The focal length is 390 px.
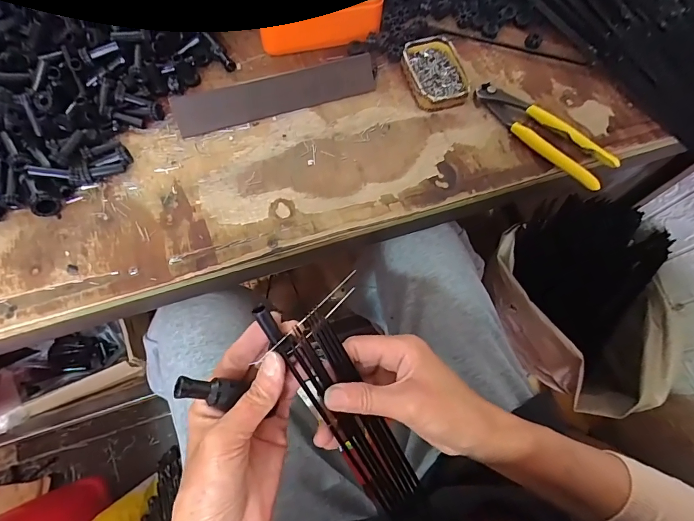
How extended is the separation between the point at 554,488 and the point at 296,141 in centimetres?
38.4

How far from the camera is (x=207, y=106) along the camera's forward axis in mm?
407

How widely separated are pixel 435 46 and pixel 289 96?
183 millimetres

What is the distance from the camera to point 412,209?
390mm

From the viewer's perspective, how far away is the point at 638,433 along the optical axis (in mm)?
804

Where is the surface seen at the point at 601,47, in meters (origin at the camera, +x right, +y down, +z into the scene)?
(0.293, -0.244, 0.445)

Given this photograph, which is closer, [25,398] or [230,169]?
[230,169]

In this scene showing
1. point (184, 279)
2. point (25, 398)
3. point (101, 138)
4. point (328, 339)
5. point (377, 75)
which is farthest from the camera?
point (25, 398)

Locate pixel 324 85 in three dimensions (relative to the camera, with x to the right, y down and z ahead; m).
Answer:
(-0.024, -0.191, 0.425)

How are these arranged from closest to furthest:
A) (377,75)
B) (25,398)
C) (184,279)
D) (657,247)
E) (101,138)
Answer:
(184,279)
(101,138)
(377,75)
(657,247)
(25,398)

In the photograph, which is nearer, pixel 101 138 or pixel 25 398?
pixel 101 138

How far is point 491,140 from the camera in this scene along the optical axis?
42.0 centimetres

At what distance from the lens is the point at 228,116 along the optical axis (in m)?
0.416

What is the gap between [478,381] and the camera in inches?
16.14

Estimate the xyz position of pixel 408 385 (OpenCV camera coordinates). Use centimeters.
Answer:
(4.4, 8.8, 27.5)

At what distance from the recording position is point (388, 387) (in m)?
0.276

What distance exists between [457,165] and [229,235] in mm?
244

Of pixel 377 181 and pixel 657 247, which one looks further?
pixel 657 247

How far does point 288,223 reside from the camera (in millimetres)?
379

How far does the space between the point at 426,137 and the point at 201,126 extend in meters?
0.242

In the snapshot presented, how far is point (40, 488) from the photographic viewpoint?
2.880ft

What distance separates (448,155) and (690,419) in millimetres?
708

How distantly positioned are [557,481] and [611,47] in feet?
1.493
